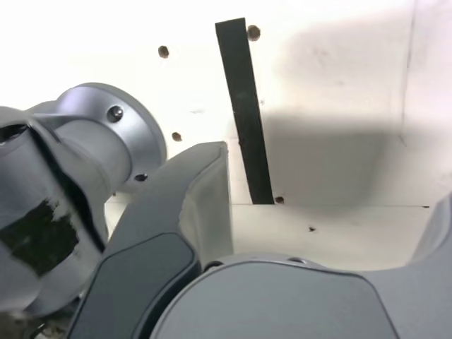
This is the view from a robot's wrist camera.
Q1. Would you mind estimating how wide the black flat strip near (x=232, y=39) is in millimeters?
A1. 19 mm

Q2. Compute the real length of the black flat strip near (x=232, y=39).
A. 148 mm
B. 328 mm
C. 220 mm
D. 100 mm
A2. A. 148 mm

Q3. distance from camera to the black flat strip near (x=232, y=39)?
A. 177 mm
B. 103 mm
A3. A. 177 mm

